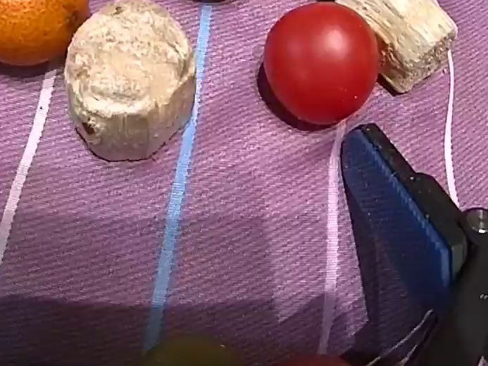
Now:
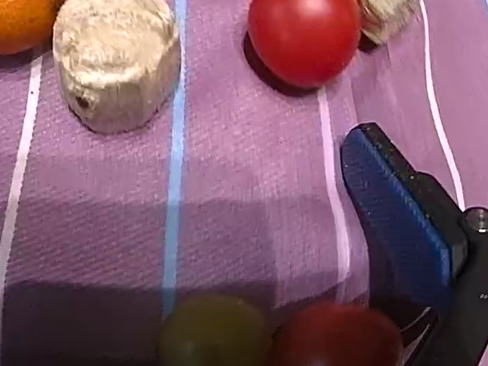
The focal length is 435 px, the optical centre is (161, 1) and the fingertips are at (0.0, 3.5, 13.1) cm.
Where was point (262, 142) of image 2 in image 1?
[268, 183]
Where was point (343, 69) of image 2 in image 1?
[359, 111]
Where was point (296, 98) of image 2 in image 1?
[308, 138]
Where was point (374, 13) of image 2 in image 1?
[398, 60]
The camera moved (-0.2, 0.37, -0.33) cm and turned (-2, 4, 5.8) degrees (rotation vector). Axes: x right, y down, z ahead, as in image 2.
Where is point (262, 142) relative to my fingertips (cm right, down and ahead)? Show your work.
In image 1: (268, 183)
Lens distortion: too large to triangulate
Estimated depth: about 11.1 cm
Right of the camera: about 2.7 cm
Down from the camera: about 3.8 cm
From the fingertips = (right, down, depth) - fingertips = (2.7, 3.8, 11.1) - (0.0, 3.5, 13.1) = (2.7, 0.3, -2.0) cm
If I closed now, would that point be between the fingertips? maybe
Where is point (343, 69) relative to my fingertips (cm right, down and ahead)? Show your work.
In image 1: (359, 111)
Lens distortion: too large to triangulate
Estimated depth: about 11.2 cm
Right of the camera: about 5.1 cm
Down from the camera: about 1.9 cm
From the fingertips = (right, down, depth) - fingertips = (5.1, 1.9, 11.2) - (0.0, 3.5, 13.1) = (5.1, -1.6, -1.9) cm
If I closed now, would that point be between the fingertips? no
